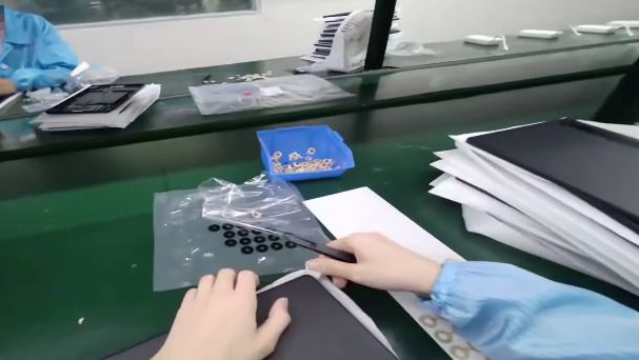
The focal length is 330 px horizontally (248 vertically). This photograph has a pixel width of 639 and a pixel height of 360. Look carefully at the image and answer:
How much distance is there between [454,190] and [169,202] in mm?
366

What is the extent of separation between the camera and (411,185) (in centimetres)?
48.5

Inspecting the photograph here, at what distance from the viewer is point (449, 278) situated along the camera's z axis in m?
0.26

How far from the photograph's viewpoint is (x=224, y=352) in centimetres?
20.5

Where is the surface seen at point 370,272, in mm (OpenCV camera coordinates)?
(41, 102, 282)

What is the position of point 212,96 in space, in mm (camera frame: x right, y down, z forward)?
(-296, -309, 878)

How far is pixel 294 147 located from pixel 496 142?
0.927ft

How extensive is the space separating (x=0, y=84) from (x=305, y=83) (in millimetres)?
980

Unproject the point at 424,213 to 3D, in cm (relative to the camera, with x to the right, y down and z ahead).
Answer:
(12.7, 5.5, 44.0)

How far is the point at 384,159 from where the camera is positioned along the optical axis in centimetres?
55.5

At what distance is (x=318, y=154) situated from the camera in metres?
0.57

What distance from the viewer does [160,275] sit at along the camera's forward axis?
0.31 metres

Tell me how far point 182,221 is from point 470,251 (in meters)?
0.33

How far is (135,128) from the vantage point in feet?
2.34

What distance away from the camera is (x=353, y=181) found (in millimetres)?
492

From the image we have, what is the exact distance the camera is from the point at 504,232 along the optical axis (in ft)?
1.27
